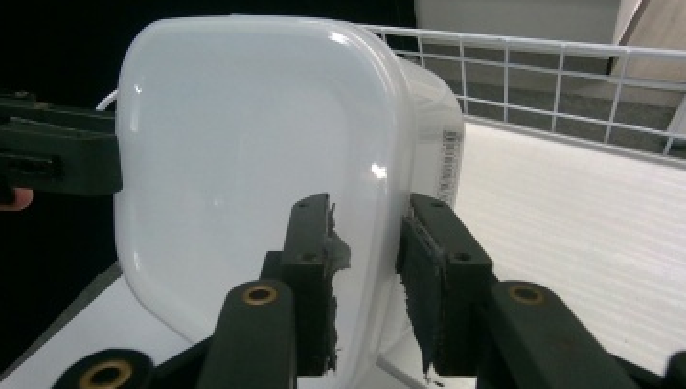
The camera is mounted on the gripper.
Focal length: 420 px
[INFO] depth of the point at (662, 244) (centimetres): 17.1
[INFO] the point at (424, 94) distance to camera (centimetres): 12.5
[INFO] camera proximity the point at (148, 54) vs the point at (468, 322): point at (468, 322)
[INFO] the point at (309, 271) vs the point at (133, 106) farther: point at (133, 106)
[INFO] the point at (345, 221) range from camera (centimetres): 10.8
